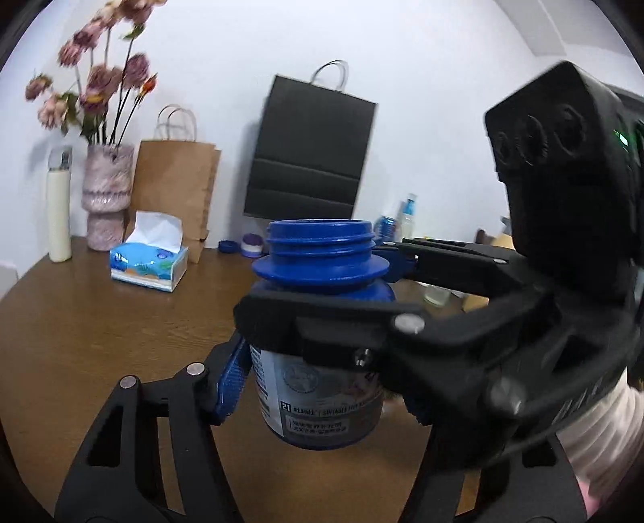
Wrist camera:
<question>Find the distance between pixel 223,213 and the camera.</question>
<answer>60.1 cm</answer>
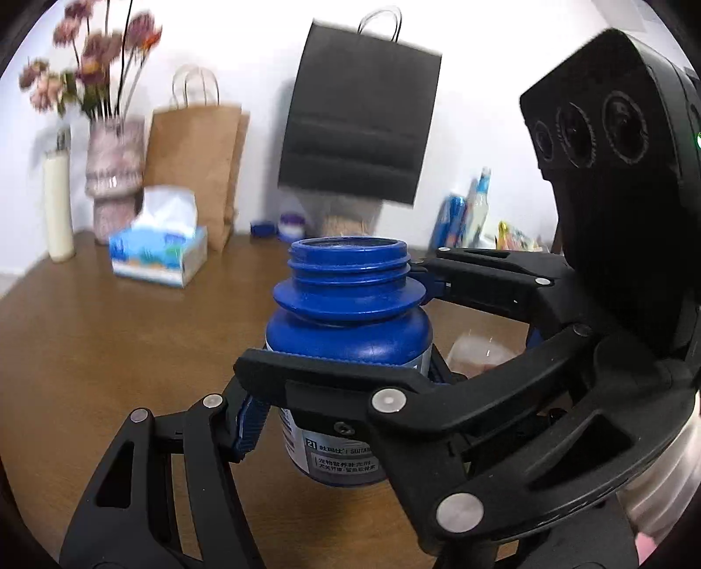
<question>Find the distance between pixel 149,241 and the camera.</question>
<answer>29.2 cm</answer>
